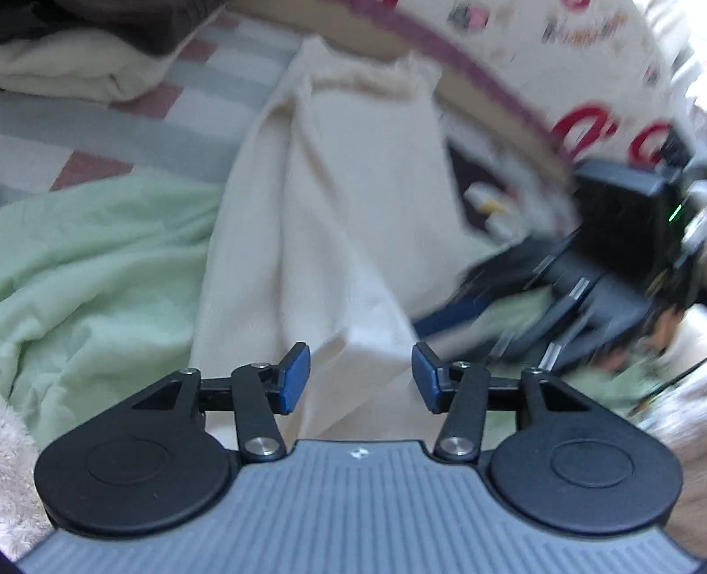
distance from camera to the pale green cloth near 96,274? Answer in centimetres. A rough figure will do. 16
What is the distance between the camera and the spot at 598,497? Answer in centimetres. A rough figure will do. 4
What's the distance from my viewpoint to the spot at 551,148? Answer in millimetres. 669
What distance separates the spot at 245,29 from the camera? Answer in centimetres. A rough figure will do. 43
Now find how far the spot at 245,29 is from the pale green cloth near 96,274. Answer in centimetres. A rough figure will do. 53
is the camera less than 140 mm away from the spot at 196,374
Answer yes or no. Yes.
